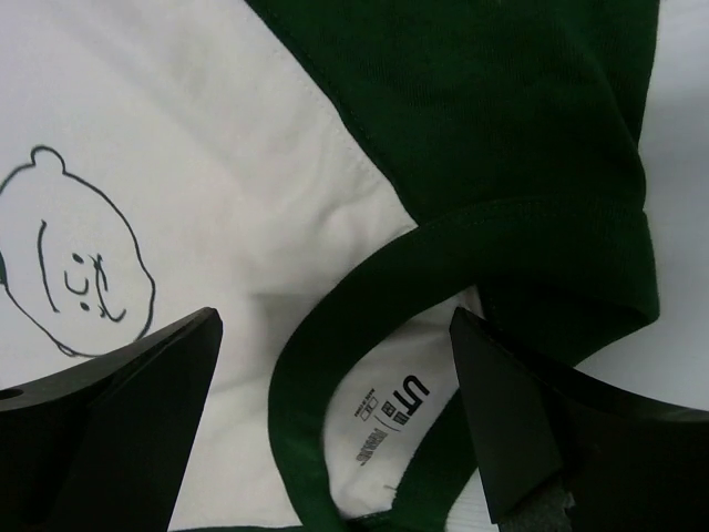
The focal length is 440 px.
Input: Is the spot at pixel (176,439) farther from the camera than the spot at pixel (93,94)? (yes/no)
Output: No
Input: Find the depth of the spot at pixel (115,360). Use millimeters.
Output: Roughly 95 mm
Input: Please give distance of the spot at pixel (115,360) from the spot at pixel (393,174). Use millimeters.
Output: Roughly 90 mm
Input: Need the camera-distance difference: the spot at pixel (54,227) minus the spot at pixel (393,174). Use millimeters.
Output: Roughly 46 mm
